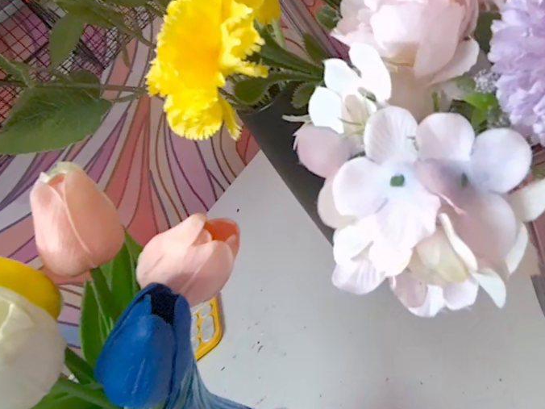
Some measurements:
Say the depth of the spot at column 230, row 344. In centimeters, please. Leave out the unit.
66.7
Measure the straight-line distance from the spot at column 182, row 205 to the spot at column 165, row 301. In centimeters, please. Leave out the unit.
71.4
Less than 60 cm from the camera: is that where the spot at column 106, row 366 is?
Yes
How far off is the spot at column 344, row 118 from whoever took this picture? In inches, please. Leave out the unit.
7.5
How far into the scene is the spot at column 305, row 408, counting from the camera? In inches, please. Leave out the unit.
21.0
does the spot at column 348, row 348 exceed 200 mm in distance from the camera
Yes
